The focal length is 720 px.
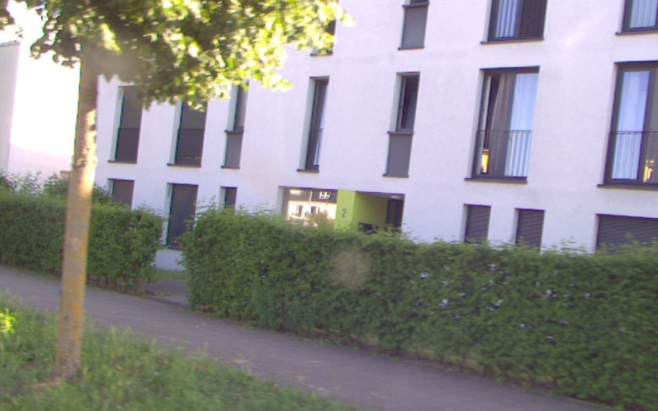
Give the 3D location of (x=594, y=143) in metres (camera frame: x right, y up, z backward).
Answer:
(5.16, 1.18, -13.50)

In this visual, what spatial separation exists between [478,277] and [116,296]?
23.7 ft

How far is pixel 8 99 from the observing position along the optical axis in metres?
28.8

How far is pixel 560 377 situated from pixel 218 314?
225 inches

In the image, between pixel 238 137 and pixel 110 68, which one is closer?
pixel 110 68

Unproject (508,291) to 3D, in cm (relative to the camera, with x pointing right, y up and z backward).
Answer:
(203, -93, -789)

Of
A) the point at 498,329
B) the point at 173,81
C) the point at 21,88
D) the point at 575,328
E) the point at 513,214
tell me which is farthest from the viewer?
the point at 21,88

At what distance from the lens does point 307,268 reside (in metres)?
10.1

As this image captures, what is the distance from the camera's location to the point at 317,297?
32.3 feet

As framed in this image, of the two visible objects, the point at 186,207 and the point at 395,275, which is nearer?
the point at 395,275

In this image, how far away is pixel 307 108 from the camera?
18.8 metres

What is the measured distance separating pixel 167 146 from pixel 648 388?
17805 millimetres

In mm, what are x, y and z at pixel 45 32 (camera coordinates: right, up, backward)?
(-1775, 1043, -5014)

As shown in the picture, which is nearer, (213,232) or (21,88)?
(213,232)

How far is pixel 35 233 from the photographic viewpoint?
1546 cm

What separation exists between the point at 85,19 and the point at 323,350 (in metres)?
5.31

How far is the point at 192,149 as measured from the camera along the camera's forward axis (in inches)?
859

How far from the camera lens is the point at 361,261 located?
9.67m

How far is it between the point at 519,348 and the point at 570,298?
2.70 feet

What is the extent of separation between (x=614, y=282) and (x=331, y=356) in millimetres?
3440

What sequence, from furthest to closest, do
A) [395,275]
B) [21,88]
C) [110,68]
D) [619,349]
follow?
[21,88], [395,275], [619,349], [110,68]

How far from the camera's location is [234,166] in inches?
802

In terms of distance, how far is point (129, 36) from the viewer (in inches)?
203
